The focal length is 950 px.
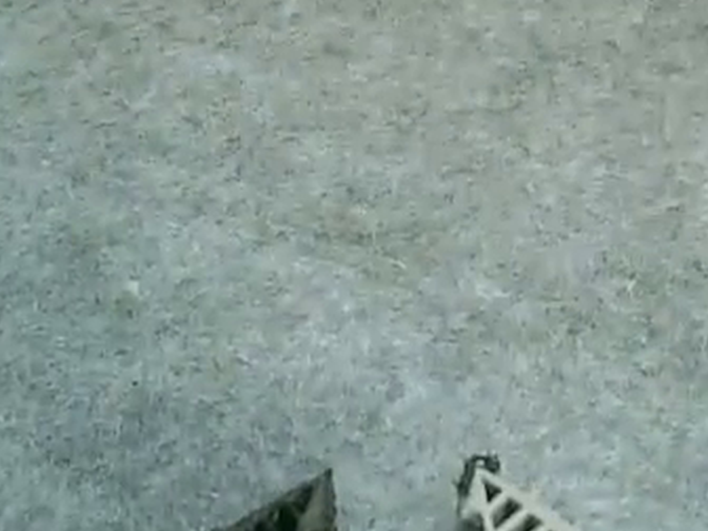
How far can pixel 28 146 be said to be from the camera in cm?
28.8

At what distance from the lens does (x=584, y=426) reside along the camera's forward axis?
0.21 meters

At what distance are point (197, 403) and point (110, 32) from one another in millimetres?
142

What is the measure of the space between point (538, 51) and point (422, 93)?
0.04 meters

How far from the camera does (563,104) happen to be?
27.1cm

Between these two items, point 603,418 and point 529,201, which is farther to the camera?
point 529,201

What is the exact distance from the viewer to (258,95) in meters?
0.29

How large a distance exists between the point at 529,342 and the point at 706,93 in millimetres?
94

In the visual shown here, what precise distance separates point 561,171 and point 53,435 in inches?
5.77

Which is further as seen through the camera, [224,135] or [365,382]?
[224,135]

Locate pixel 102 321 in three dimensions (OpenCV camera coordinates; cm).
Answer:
(-6.5, 1.5, 24.7)

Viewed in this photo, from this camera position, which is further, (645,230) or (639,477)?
(645,230)

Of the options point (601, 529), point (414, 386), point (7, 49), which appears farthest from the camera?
point (7, 49)

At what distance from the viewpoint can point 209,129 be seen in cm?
28.3

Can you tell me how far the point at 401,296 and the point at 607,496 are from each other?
71mm

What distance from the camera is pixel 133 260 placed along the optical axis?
0.26 meters

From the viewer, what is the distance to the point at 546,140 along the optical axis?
26.3 centimetres

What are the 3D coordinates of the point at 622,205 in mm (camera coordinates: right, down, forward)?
(69, -15, 247)

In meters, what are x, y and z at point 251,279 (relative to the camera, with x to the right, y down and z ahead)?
(-0.027, 0.004, 0.249)

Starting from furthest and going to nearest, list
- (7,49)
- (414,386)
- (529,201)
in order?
(7,49) → (529,201) → (414,386)

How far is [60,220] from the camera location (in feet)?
0.88

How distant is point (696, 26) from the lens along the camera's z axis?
28.2cm

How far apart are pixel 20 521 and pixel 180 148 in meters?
0.12
